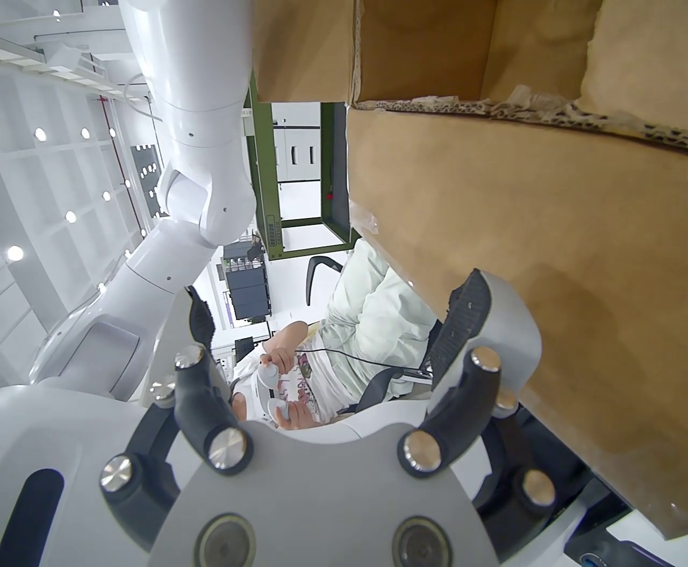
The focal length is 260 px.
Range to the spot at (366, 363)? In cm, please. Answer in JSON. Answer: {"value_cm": 69.2}
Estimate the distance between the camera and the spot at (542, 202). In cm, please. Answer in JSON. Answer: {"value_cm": 9.5}
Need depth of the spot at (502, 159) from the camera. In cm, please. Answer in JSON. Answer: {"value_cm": 10.5}
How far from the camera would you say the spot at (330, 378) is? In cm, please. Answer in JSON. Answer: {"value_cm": 75.5}
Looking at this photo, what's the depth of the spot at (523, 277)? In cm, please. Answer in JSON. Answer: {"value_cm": 10.9}
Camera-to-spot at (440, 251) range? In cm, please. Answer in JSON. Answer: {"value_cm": 15.3}
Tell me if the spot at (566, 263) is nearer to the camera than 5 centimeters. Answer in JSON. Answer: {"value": false}
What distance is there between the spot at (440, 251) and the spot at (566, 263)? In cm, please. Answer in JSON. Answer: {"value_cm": 6.7}
